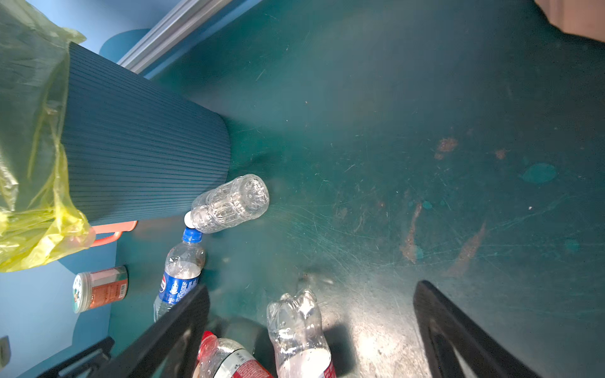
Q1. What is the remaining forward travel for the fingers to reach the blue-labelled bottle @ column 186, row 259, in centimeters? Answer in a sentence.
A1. The approach depth from the fingertips to the blue-labelled bottle @ column 186, row 259 is about 20.3 centimeters.

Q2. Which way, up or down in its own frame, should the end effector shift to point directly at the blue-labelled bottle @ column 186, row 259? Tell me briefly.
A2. It's down in the gripper's frame.

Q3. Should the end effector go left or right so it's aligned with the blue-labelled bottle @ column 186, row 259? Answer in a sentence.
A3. Compared with the jaws, the blue-labelled bottle @ column 186, row 259 is off to the left.

